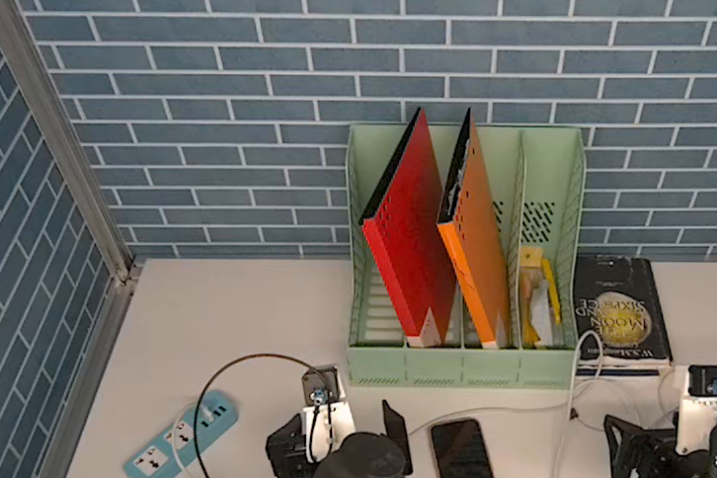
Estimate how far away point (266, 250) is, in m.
1.261
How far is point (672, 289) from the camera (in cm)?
121.1
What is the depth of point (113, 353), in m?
1.118
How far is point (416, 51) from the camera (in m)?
0.976
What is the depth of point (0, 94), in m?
0.949
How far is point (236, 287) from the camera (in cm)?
120.7
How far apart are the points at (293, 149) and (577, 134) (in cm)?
42.1
